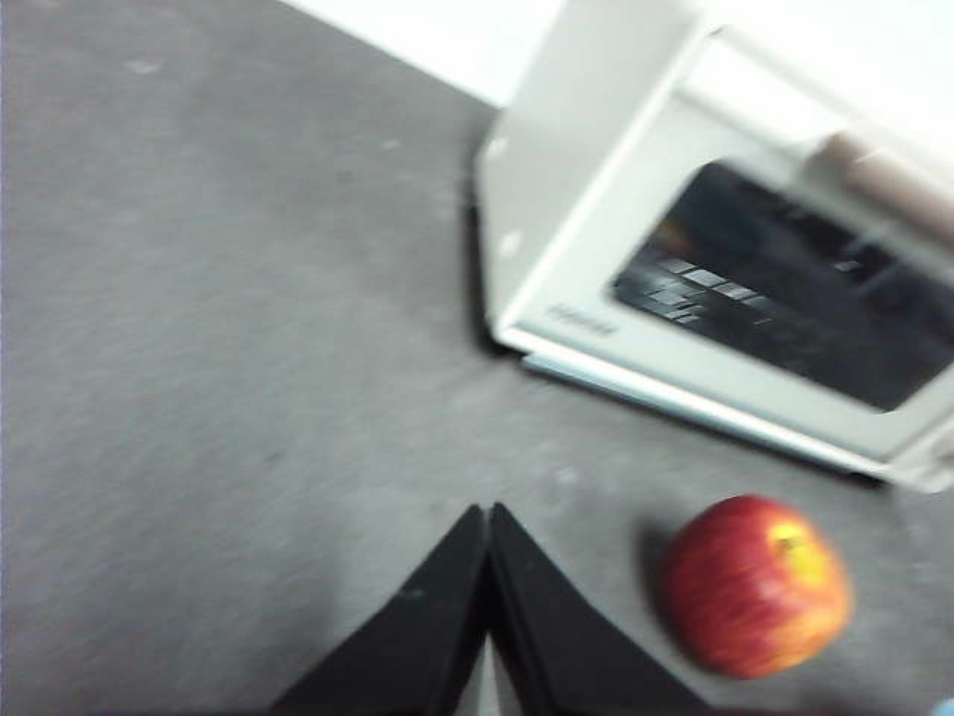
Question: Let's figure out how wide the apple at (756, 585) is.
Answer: about 0.081 meters

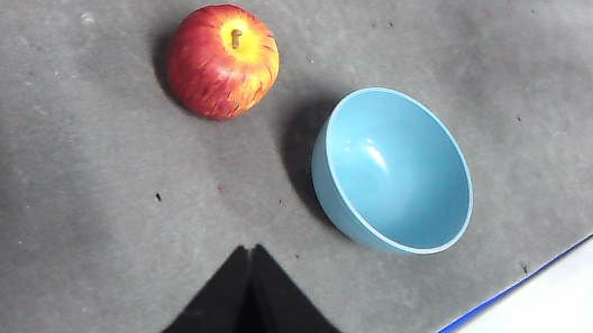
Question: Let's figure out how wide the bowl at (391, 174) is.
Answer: about 0.115 meters

